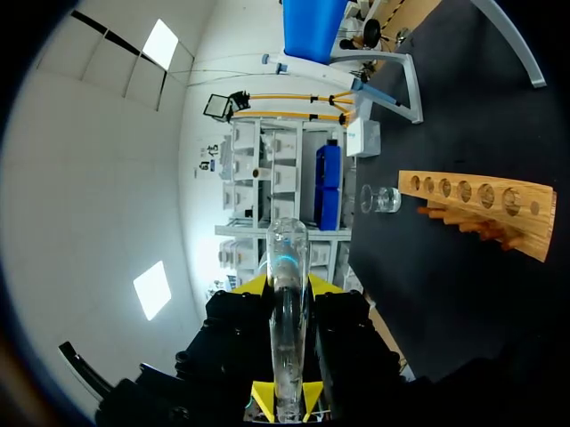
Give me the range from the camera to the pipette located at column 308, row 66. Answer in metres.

0.22 metres

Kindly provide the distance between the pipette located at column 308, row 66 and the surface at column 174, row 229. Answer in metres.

2.74 metres

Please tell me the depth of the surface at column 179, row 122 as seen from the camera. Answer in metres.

2.16 metres

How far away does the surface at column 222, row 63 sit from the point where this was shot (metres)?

2.03 metres

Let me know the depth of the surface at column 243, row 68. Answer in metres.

2.06 metres

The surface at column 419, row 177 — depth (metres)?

0.20 metres

